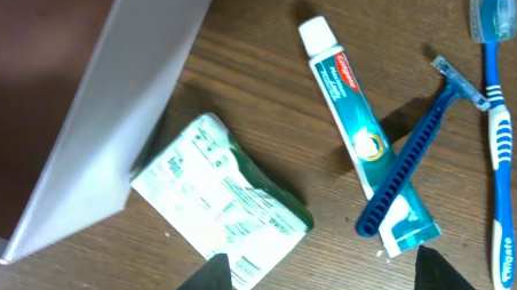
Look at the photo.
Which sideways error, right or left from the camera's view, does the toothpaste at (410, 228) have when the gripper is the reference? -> right
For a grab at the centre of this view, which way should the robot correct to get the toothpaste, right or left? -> right
